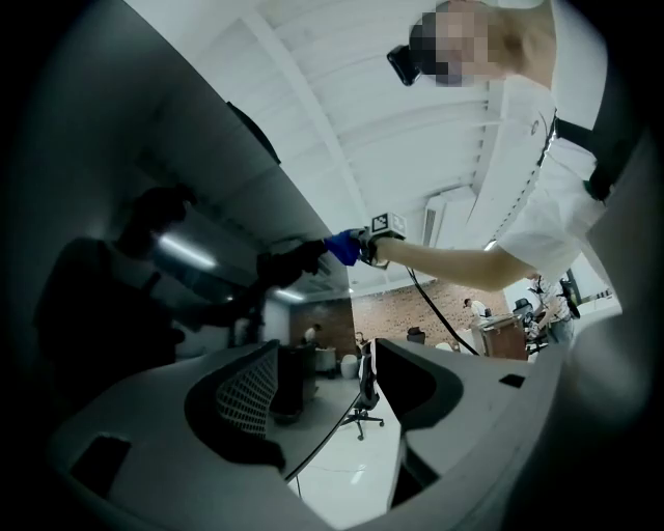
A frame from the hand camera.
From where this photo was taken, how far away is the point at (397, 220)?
Approx. 15.1 in.
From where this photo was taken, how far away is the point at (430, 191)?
Approx. 73.3 in.
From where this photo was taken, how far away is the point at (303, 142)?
Approx. 50.5 in.
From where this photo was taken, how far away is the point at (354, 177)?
Approx. 66.6 in.
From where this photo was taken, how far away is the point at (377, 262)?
Approx. 16.9 in.
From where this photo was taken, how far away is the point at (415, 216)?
Approx. 91.4 in.
